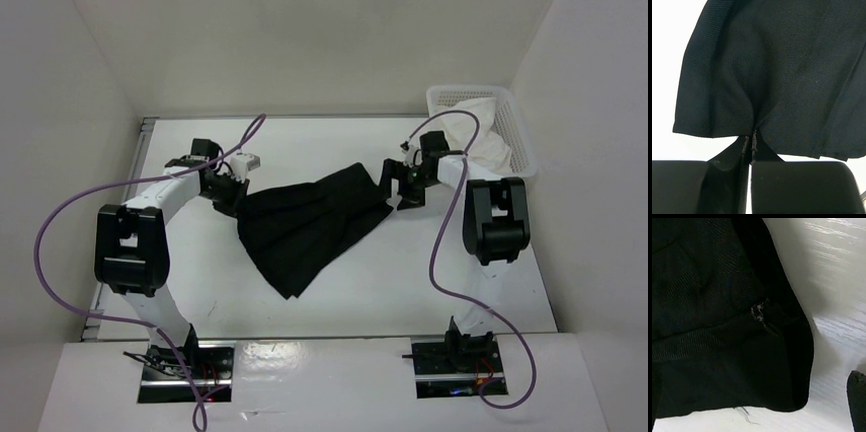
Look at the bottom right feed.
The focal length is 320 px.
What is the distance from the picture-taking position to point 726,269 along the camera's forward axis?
130 millimetres

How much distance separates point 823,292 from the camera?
141mm

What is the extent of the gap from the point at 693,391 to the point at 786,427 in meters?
0.070

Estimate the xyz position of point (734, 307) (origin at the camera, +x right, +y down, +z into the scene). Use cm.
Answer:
(-1.0, -0.7, 13.2)

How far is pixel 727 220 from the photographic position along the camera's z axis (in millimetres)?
123

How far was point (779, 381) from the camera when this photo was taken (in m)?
0.156

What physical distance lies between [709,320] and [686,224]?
4.2 centimetres

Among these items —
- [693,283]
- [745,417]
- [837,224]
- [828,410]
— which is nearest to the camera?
[837,224]

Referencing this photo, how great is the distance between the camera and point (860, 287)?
0.130 metres

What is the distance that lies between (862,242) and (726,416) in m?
0.153

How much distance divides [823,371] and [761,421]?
0.221 ft

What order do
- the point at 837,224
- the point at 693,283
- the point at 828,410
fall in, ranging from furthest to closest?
the point at 828,410, the point at 693,283, the point at 837,224

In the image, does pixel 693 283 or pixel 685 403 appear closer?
pixel 693 283

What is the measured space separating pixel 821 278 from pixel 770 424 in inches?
4.14

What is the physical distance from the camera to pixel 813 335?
0.504 feet

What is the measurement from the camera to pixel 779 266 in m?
0.143

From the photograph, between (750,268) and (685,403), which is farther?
(685,403)

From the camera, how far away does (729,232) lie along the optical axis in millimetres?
124

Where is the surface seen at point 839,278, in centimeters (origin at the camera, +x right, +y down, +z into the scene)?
(3.4, -2.0, 13.4)

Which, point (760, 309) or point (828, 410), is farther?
point (828, 410)

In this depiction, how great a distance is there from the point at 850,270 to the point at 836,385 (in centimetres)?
6.0

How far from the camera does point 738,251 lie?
0.124 metres

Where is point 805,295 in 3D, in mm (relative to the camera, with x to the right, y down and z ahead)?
(21, -14, 147)
